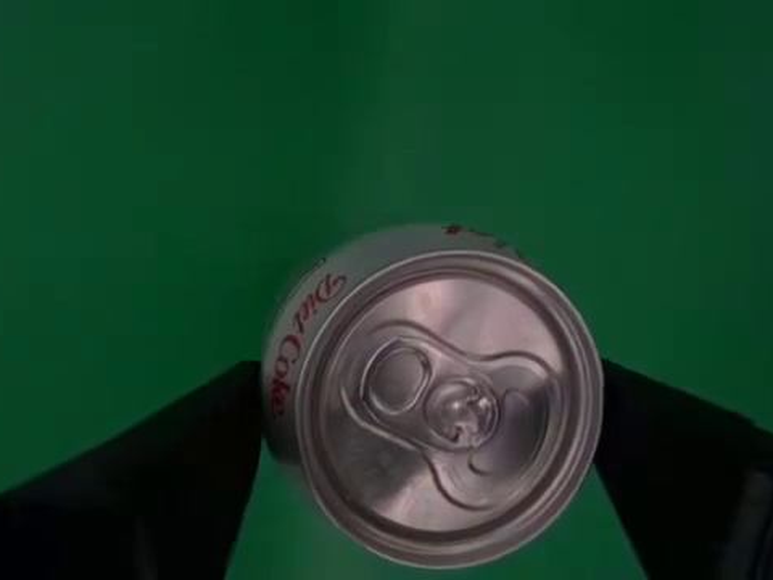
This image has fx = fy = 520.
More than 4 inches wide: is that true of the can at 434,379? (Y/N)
N
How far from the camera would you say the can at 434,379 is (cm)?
The camera is 9 centimetres from the can at 434,379.
